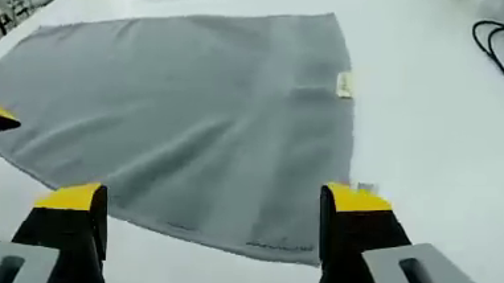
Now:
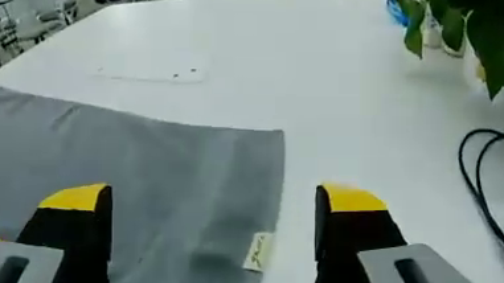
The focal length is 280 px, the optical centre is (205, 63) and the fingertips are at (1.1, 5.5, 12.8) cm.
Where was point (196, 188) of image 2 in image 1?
[276, 52]
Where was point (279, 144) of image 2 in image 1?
[334, 22]
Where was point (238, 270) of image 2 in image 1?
[335, 98]
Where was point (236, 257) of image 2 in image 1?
[329, 89]
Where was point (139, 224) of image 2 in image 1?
[229, 87]
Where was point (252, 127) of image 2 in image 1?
[307, 14]
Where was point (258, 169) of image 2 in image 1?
[323, 37]
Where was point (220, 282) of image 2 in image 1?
[323, 109]
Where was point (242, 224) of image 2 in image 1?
[326, 66]
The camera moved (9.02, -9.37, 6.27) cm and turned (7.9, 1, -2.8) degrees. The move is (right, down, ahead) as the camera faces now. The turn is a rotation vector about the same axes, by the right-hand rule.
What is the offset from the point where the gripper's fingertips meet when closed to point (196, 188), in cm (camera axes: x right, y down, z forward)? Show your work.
Same point in image 1: (276, 52)
Lens distortion: too large to triangulate
Depth ≈ 27.5 cm
Right of the camera ≈ -0.9 cm
Down from the camera ≈ 13.2 cm
From the fingertips = (right, down, depth) − fingertips = (-0.9, 13.2, 27.5) − (1.1, 5.5, 12.8) = (-2.0, 7.7, 14.7) cm
Between the fingers? no
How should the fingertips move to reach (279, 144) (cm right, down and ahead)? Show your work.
Same point in image 1: (334, 22)
Lens distortion: too large to triangulate
Depth ≈ 31.2 cm
Right of the camera ≈ 8.8 cm
Down from the camera ≈ 9.5 cm
From the fingertips = (right, down, depth) − fingertips = (8.8, 9.5, 31.2) − (1.1, 5.5, 12.8) = (7.7, 4.0, 18.4) cm
Between the fingers? no
